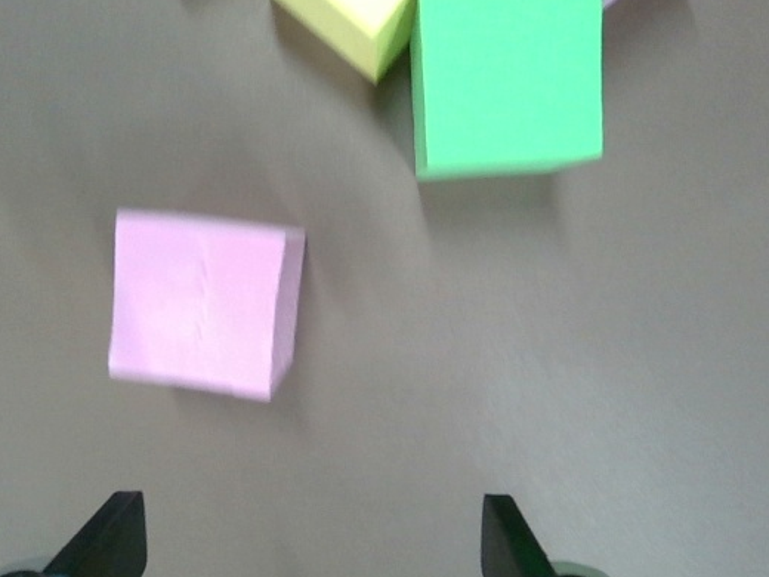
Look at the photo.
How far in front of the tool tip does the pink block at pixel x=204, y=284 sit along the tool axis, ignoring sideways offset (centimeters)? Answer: Roughly 5.0 centimeters
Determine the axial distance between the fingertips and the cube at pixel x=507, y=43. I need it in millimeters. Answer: Roughly 39 millimeters
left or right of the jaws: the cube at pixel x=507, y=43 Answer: Right
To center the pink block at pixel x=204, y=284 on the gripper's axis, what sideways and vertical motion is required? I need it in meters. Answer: Left: 0.042 meters, up: 0.067 meters
